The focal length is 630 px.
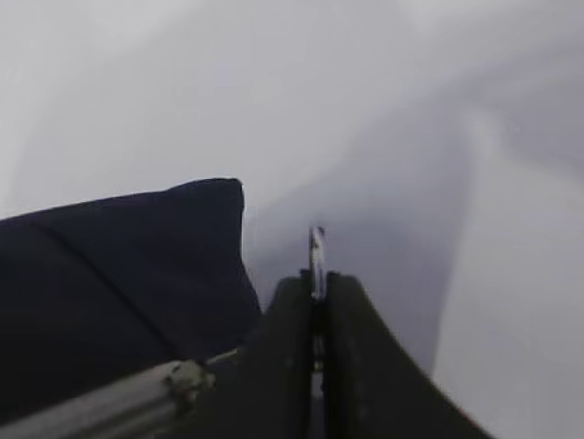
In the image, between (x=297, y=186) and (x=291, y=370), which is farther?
(x=297, y=186)

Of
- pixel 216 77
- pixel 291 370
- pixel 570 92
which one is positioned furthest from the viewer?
pixel 216 77

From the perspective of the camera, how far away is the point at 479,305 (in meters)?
0.245

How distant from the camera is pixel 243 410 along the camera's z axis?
77 mm

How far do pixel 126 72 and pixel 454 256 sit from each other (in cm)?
24.3

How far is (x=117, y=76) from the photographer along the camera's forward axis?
398 mm

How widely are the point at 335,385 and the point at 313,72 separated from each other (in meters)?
0.244

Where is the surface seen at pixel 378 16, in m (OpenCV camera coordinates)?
(0.043, -0.100, 0.304)

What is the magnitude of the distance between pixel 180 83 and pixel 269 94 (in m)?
0.067

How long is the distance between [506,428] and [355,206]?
0.108 meters

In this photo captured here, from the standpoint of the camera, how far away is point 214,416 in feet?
0.248

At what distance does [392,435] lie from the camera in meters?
0.070

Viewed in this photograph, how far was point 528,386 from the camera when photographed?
0.752 ft

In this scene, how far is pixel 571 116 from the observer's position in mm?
243

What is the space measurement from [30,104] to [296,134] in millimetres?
224

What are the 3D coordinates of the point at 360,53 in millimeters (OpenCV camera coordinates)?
(34, -81, 304)

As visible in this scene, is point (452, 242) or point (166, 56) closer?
point (452, 242)

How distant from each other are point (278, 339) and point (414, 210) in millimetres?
185

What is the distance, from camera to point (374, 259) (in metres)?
0.273

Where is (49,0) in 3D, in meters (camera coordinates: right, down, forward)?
(-0.176, -0.159, 0.462)

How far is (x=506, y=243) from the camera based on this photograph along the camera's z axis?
245mm

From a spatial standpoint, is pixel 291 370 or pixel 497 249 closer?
pixel 291 370

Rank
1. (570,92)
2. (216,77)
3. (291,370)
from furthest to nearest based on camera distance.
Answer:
(216,77), (570,92), (291,370)
